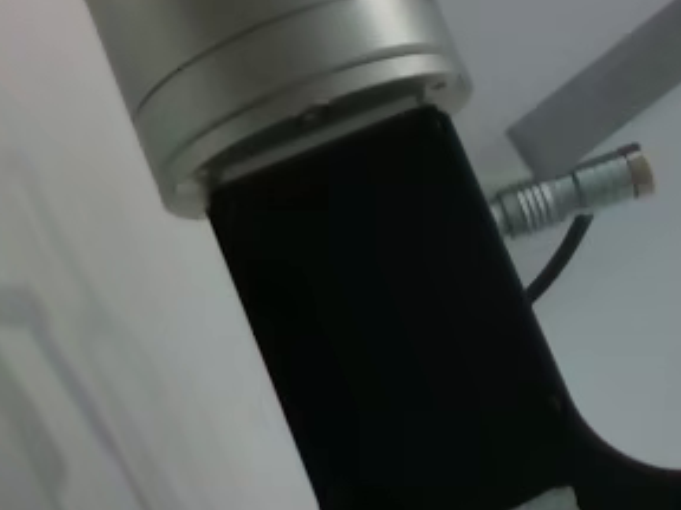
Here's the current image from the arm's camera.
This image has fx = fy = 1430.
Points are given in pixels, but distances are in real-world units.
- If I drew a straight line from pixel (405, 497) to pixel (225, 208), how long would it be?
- 5 cm.
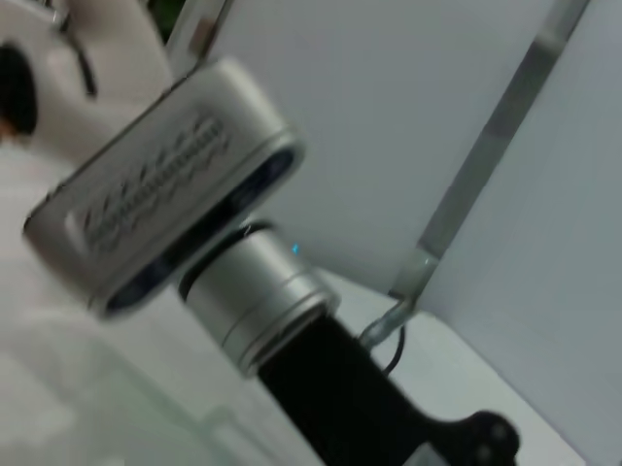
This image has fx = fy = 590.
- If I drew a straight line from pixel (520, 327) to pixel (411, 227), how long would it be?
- 21 cm.
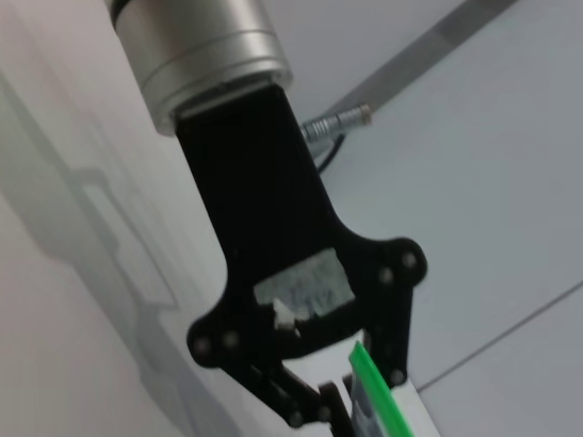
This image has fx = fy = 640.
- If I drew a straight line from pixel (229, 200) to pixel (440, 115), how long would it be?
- 61 cm.
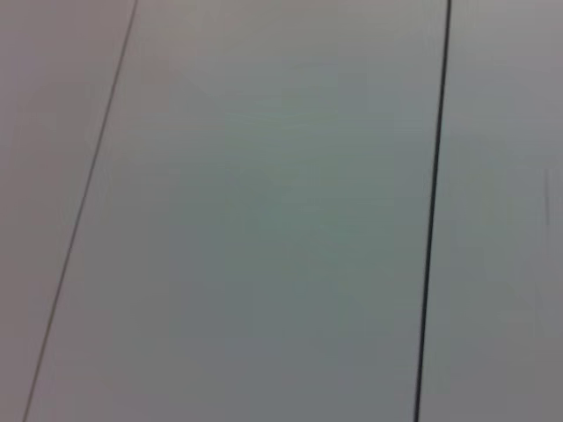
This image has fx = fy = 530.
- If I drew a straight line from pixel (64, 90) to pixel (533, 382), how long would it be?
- 59 cm.
